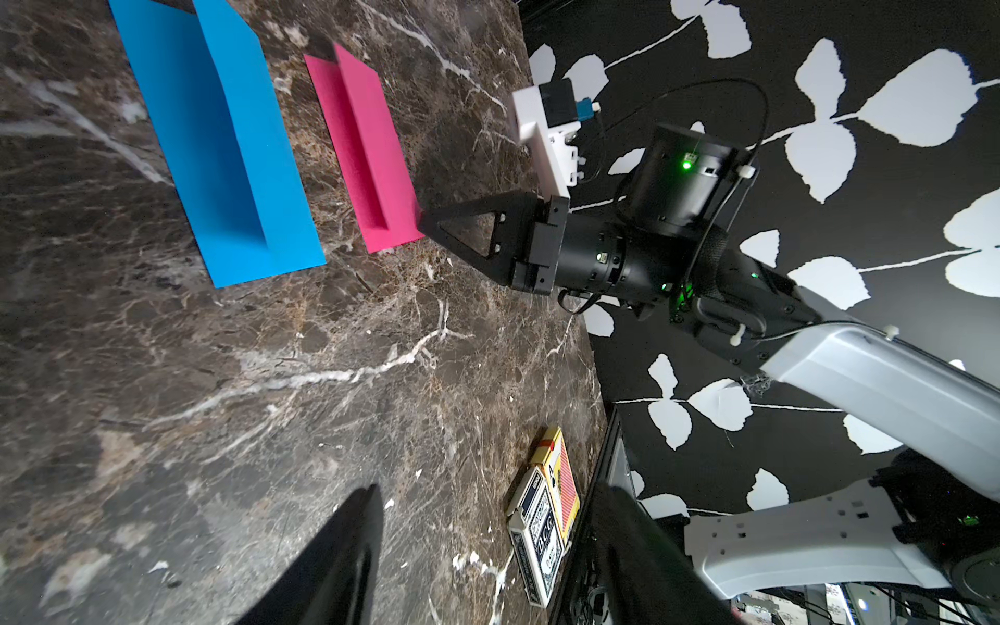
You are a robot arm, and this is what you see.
| approach-axis distance from the jaw tips to the blue sheet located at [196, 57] | 13 centimeters |
| jaw alignment to the blue sheet | Left 14 centimeters, up 11 centimeters |
| finger alignment to the pink paper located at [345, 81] | Left 9 centimeters, up 11 centimeters |
| distance camera to the pink paper | 23 centimeters |
